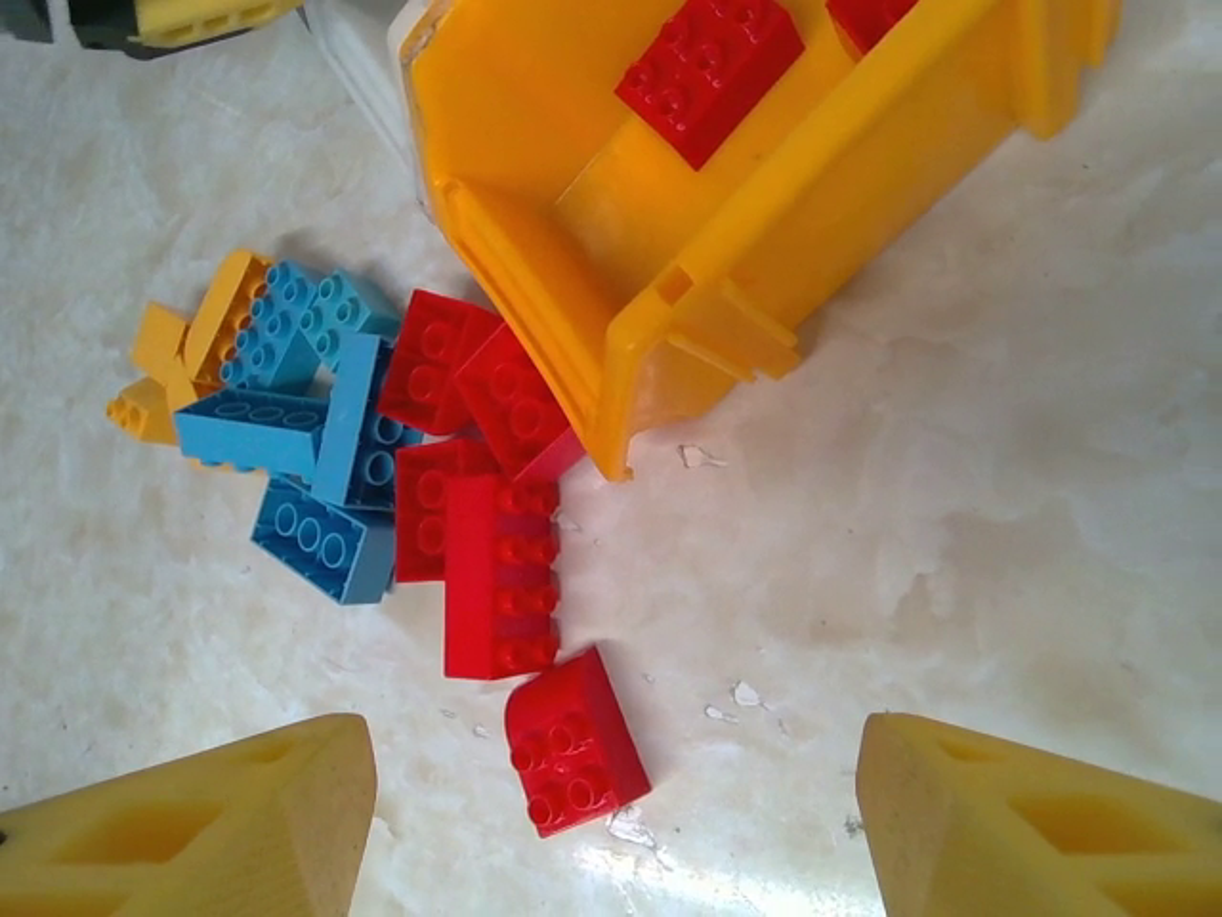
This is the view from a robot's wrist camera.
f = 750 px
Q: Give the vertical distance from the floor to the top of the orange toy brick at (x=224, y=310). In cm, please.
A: approx. 3.1 cm
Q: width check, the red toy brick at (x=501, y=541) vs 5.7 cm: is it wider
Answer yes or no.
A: no
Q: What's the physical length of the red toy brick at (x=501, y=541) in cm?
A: approx. 6.3 cm
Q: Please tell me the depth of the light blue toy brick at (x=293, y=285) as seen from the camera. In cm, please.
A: approx. 31.6 cm
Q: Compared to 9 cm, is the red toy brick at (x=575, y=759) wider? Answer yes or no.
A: no
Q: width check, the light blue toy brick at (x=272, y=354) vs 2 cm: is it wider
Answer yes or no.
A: yes
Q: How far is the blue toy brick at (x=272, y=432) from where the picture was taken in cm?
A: approx. 28.5 cm
